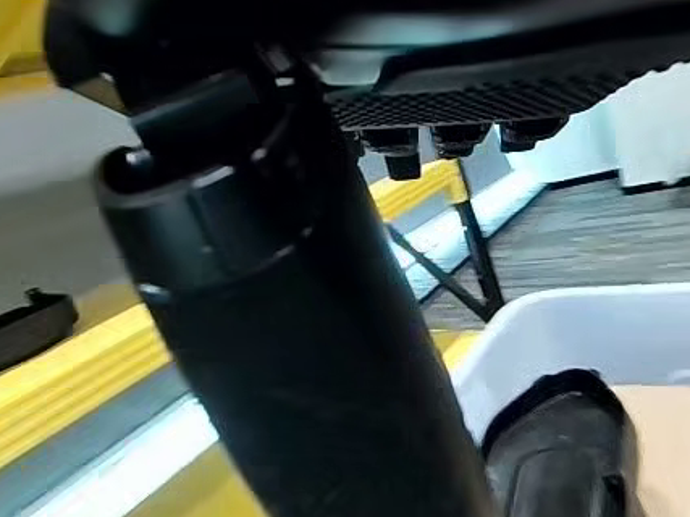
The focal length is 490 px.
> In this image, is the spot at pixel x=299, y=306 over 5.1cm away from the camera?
Yes
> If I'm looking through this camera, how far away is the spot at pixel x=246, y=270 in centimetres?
6.3cm
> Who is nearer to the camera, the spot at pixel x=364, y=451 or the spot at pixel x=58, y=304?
The spot at pixel x=364, y=451
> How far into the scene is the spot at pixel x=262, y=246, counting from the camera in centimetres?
6.2cm
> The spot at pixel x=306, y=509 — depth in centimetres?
7.9cm
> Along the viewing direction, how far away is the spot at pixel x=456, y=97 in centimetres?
7.0cm
